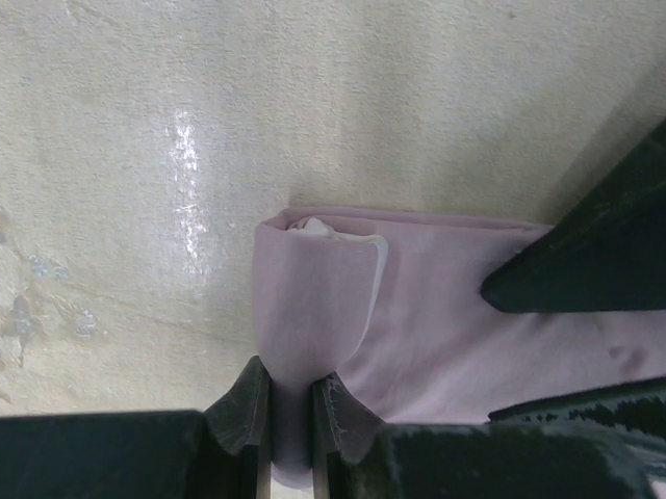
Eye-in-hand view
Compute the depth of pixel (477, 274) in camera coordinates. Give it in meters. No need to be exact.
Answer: About 0.15 m.
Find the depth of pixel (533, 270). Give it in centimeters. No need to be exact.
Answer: About 13 cm.
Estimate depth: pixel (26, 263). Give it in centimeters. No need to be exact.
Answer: About 15 cm.
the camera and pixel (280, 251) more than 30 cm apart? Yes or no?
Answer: No.
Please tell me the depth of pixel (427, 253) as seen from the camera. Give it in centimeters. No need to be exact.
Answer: About 14 cm.
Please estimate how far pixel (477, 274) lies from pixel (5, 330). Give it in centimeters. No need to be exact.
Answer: About 17 cm.
